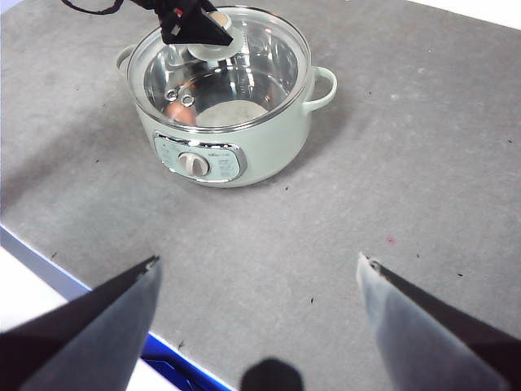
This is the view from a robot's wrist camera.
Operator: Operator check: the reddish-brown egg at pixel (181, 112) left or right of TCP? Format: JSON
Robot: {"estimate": "left"}
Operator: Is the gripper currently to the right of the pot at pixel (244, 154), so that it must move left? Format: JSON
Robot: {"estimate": true}
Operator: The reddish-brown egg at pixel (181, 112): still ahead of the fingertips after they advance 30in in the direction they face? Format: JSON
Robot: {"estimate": false}
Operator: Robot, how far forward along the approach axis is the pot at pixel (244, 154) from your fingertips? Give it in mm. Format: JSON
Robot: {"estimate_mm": 333}
